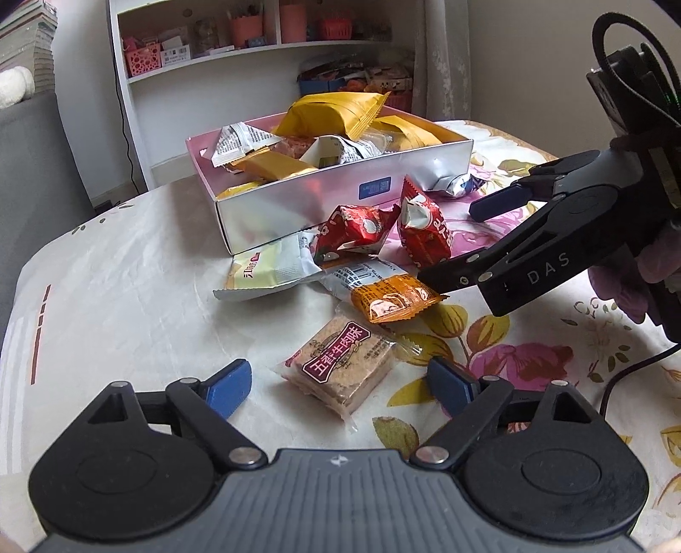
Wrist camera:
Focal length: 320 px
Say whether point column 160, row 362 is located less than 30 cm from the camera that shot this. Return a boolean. true
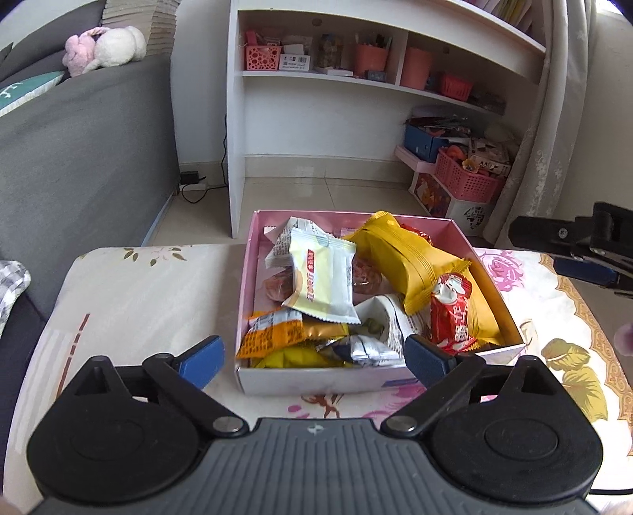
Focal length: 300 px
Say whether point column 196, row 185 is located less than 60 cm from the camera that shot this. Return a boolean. false
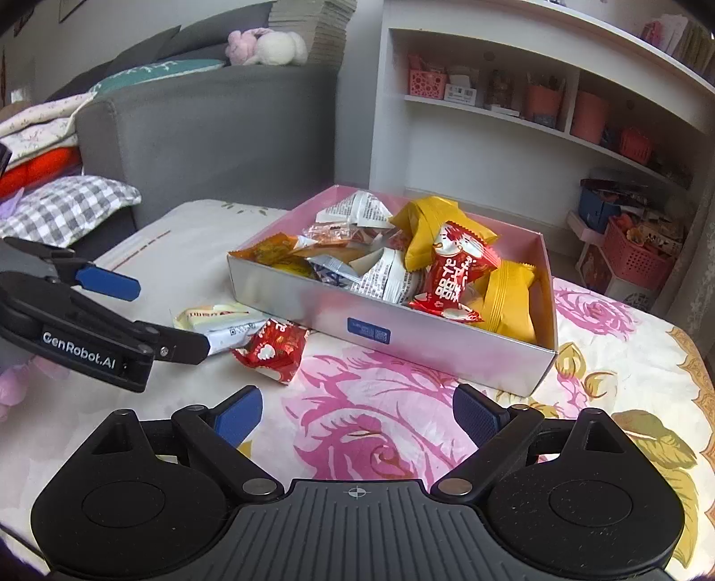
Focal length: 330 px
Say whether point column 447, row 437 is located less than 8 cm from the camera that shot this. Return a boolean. false
